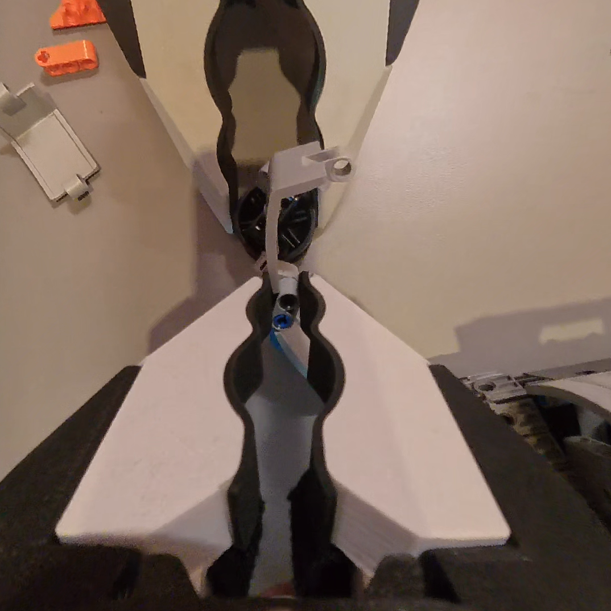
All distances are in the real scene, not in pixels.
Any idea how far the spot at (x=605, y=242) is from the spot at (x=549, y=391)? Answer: around 98 mm
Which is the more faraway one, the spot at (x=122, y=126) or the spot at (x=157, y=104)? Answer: the spot at (x=122, y=126)
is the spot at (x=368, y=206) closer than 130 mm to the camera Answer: no
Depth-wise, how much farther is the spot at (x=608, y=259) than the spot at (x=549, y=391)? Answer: around 64 mm
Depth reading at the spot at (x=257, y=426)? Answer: around 187 mm
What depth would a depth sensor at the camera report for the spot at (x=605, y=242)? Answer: around 193 mm
